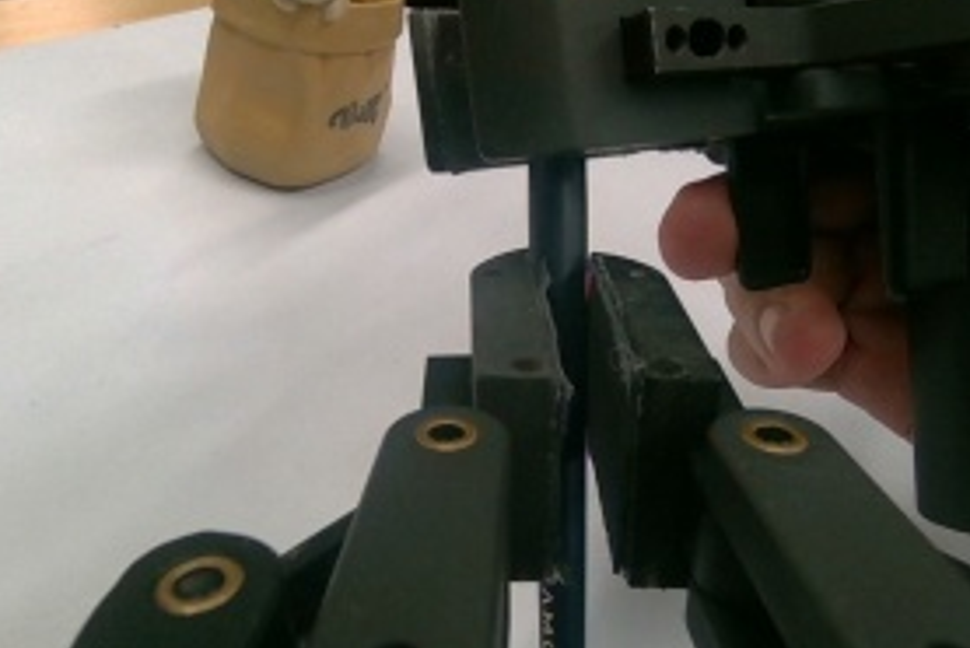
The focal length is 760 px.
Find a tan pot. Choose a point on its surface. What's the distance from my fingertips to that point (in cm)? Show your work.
Where the fingertips would meet: at (550, 362), depth ~ 11.4 cm
Tan pot: at (295, 64), depth ~ 29.0 cm
Forward = object depth - fingertip depth = 29.0 - 11.4 = 17.6 cm
Right of the fingertips ~ -8.2 cm
Down from the fingertips ~ -10.2 cm
Total distance = sqrt(forward**2 + right**2 + down**2) = sqrt(17.6**2 + (-8.2)**2 + (-10.2)**2) = 21.9 cm
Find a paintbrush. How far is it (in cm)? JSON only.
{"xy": [555, 222], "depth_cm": 9.5}
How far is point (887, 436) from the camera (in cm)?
28.5
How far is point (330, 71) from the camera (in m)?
0.30
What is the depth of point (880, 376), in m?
0.17
